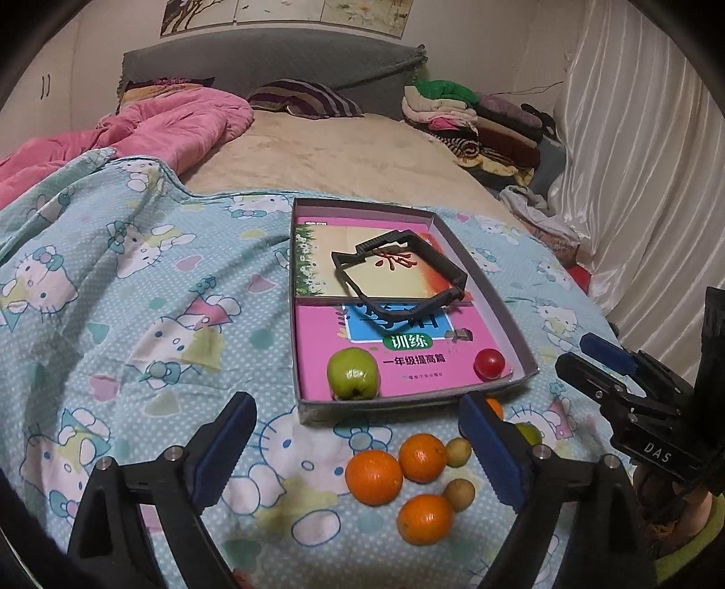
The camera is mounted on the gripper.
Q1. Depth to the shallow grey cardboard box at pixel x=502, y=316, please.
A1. 28.4 cm

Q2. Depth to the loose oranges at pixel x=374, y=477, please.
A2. 15.6 cm

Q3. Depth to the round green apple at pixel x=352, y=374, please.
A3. 17.9 cm

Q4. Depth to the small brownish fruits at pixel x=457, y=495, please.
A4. 16.0 cm

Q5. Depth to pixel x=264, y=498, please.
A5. 14.4 cm

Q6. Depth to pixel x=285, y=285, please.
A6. 28.1 cm

